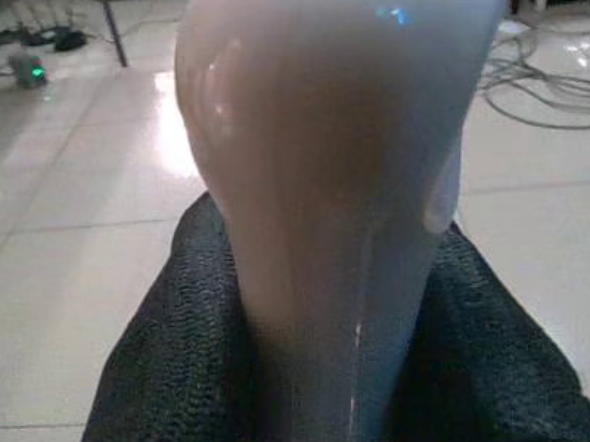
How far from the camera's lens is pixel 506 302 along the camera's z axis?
6.9 cm

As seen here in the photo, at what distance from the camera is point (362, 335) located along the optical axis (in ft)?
0.200

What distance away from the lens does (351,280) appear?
57 millimetres

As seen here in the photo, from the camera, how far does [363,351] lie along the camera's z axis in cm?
6.3

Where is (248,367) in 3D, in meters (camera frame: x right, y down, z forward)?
(-0.005, 0.016, 0.067)

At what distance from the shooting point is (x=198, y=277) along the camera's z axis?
6.8 centimetres

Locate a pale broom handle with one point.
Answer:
[323, 117]

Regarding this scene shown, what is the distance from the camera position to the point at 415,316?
64 millimetres

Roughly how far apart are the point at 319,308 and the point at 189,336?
0.60 inches

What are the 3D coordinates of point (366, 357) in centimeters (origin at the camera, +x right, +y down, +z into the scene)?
(0.7, 1.4, 6.3)

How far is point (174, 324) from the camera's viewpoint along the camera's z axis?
0.065 m

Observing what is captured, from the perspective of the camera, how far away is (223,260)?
0.069 meters
